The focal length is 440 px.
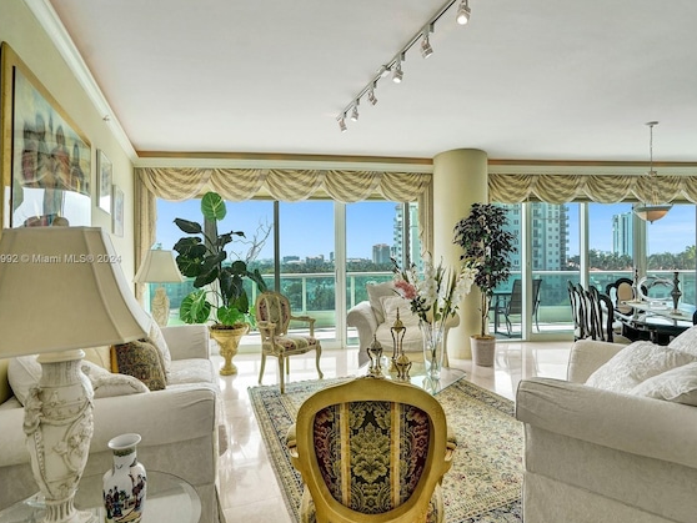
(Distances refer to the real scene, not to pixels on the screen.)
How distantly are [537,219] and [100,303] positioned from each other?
655 centimetres

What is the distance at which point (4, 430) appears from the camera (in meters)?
1.61

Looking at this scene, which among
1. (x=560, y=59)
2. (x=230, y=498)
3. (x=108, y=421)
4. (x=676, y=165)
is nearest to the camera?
(x=108, y=421)

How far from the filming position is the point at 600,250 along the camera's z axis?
6.69 metres

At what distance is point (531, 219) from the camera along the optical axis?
659 cm

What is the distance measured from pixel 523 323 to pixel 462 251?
1894mm

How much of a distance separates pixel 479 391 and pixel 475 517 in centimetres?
204

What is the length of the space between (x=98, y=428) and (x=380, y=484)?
3.58 feet

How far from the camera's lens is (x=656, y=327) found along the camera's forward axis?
13.3 feet

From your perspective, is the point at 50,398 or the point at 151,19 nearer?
the point at 50,398

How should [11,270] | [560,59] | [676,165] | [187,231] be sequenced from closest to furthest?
[11,270], [560,59], [187,231], [676,165]

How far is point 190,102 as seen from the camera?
3.79 meters

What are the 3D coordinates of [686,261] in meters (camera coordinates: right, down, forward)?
(5.30, 0.00, 6.76)

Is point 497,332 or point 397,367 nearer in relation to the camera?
point 397,367

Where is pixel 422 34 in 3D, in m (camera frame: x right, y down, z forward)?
(0.44, -1.33, 2.56)

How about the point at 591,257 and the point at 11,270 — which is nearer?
the point at 11,270

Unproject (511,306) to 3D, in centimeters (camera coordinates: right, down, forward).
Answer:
(246, 68, 659)

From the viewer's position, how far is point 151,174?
549 centimetres

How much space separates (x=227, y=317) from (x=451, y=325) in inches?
104

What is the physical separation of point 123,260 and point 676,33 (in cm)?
496

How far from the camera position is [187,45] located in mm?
2751

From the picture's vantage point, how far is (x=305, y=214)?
245 inches

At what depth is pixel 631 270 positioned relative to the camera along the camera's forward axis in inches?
263
